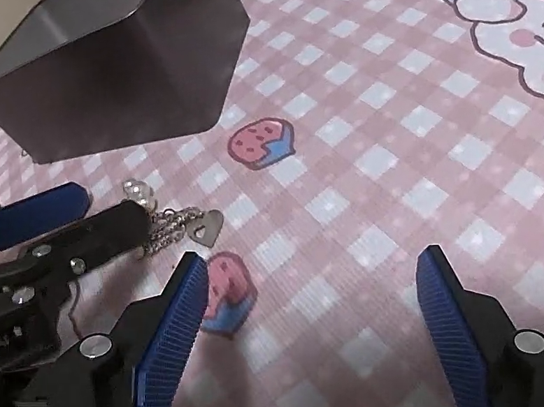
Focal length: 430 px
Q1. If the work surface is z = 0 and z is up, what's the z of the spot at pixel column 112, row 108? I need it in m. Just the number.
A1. 0.027

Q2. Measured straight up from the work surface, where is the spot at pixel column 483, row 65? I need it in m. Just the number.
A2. 0.000

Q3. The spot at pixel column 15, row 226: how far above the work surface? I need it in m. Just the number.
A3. 0.027

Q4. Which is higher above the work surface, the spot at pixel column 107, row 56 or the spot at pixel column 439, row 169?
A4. spot at pixel column 107, row 56

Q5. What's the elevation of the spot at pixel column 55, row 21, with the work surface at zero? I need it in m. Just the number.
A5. 0.049

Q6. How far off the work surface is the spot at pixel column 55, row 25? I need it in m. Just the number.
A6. 0.046

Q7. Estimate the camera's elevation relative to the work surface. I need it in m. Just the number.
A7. 0.124

